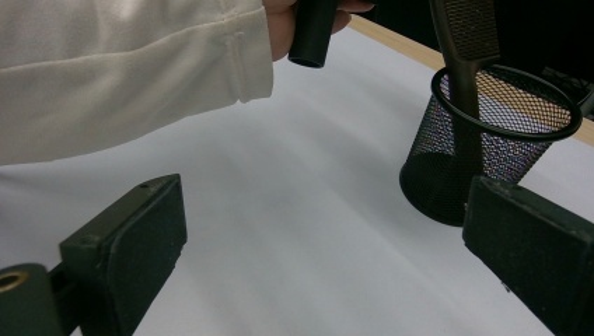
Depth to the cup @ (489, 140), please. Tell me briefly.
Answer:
About 7.2 inches from the camera.
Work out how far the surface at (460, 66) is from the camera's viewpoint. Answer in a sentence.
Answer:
It's roughly 8.3 inches from the lens.
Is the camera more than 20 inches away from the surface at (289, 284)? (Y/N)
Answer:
N.
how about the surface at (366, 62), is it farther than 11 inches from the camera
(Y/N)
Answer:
Y.
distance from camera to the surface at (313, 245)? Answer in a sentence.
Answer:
I'd estimate 9.0 inches.
